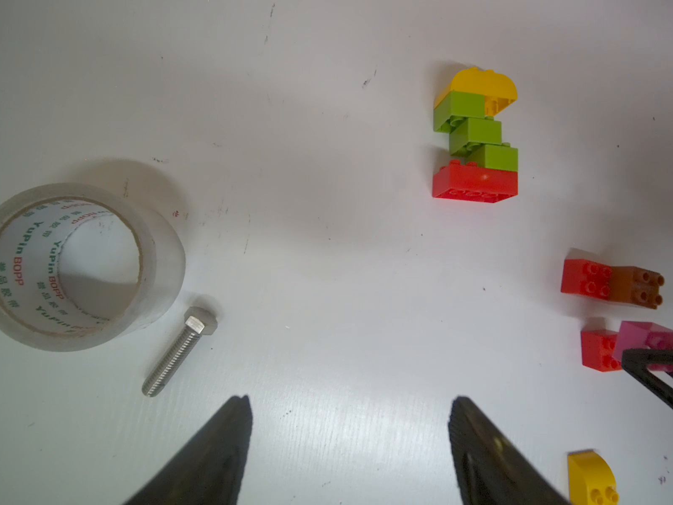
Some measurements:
From the wrist cam's point of view, where is the tape roll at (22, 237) relative to the gripper's aim, horizontally and vertically? Tell me briefly. The move is 206mm to the left and 16mm up.
Approach-axis distance from fingertips to the tape roll, please. Tell me briefly. 99mm in the pointing direction.
Which side of the fingers is the bolt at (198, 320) on, and how far over? Tell me briefly. Approximately 109mm to the left.
